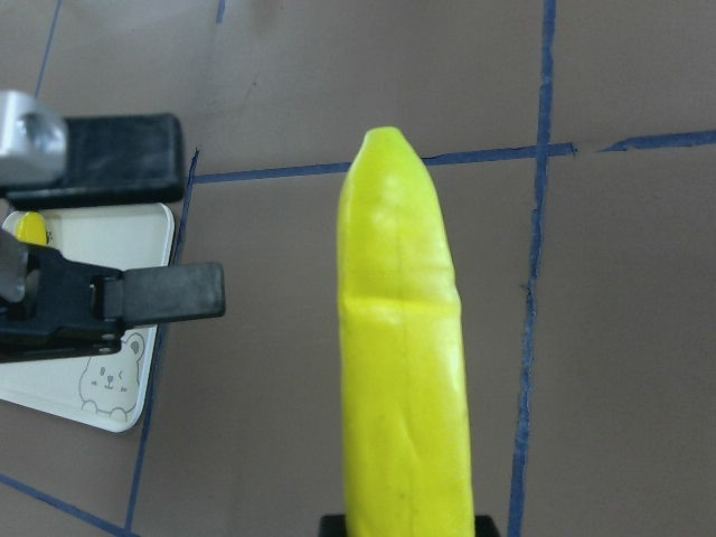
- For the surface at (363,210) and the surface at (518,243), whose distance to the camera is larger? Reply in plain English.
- Between the surface at (363,210) and the surface at (518,243), the more distant from the lens is the surface at (518,243).
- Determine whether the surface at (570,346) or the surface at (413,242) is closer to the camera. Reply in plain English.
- Looking at the surface at (570,346) and the surface at (413,242), the camera sits closer to the surface at (413,242).
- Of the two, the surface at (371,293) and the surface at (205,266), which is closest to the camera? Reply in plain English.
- Between the surface at (371,293) and the surface at (205,266), the one that comes first in depth is the surface at (371,293).
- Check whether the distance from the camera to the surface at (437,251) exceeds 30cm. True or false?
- false
